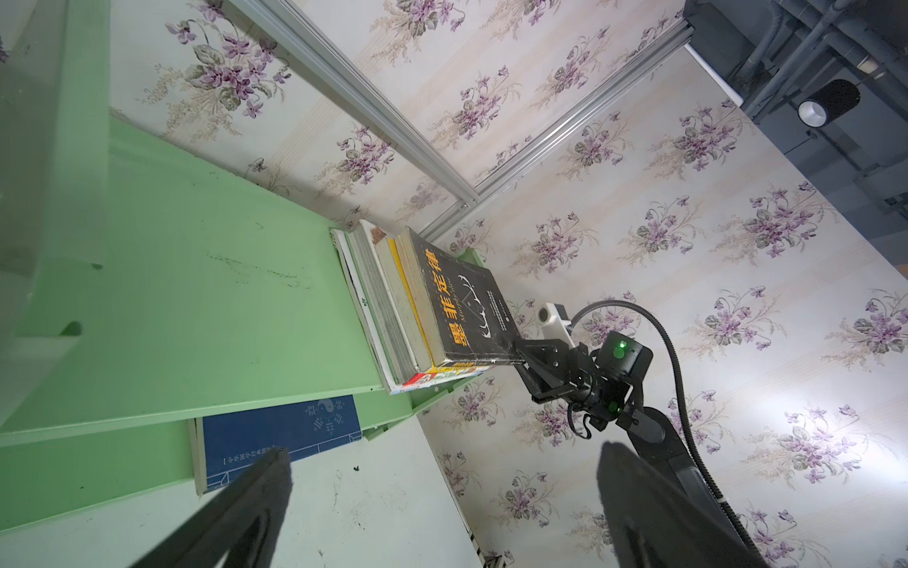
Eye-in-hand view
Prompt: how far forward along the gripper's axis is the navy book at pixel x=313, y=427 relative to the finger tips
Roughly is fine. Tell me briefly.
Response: 0.19 metres from the fingertips.

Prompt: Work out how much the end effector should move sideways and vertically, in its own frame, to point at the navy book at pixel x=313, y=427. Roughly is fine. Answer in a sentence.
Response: It's 0.16 metres left and 0.22 metres down in the gripper's frame.

